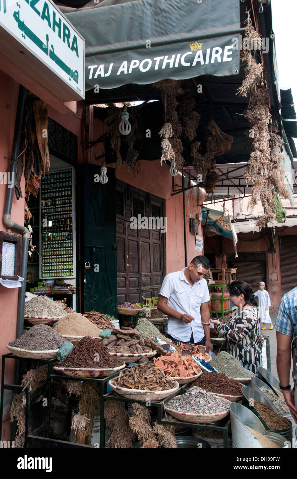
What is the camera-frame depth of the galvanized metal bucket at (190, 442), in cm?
304.1
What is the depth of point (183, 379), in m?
3.184
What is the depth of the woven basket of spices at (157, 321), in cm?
673.8
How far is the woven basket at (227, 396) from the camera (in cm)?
305.3
